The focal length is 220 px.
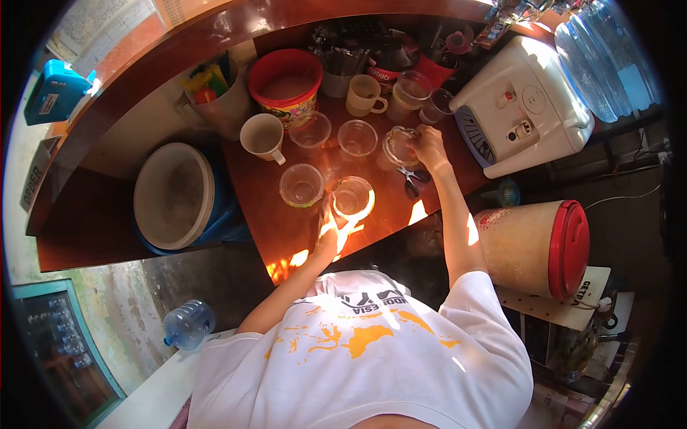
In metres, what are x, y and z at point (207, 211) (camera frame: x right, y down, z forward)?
(-0.349, 0.007, 0.500)

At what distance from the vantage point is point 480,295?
0.252 metres

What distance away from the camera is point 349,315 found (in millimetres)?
290

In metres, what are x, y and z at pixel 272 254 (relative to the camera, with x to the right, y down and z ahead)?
(-0.174, 0.114, 0.528)

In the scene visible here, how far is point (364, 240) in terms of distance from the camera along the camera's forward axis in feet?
1.855

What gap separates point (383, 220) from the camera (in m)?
0.578

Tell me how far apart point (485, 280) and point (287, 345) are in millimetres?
299

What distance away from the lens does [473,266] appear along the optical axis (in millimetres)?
327

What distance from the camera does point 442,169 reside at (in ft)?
1.208

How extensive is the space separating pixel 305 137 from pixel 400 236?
0.779 meters

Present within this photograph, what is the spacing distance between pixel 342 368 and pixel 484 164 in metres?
0.690

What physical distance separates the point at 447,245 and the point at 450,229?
0.033m

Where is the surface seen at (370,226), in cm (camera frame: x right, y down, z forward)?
(7.5, 4.5, 56.8)

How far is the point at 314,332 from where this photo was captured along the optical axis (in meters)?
0.239

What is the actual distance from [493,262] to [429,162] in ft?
1.105

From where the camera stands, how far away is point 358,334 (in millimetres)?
239

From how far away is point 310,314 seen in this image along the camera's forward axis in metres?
0.267

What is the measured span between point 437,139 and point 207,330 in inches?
60.59
